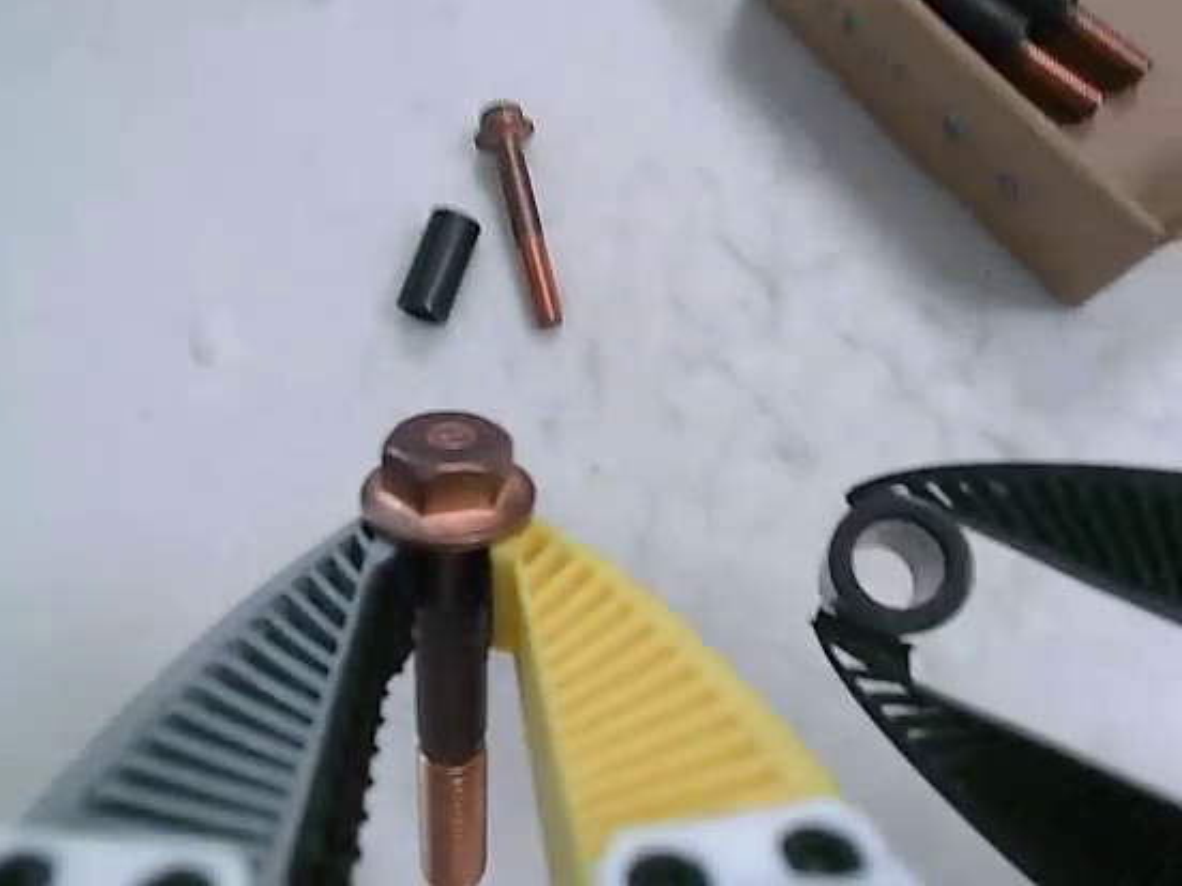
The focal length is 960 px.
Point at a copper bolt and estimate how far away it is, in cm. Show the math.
Location: (504, 127)
Edges: (499, 104), (531, 307)
Size in the image = √((531 - 499)² + (307 - 104)²) = 206 px
True size ≈ 7.7 cm
Depth = focal length · true size / size in the image = 960 · 7.7 / 206 = 35.9 cm
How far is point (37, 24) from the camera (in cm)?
43.5
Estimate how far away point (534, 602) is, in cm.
10.9
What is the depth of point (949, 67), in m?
0.29
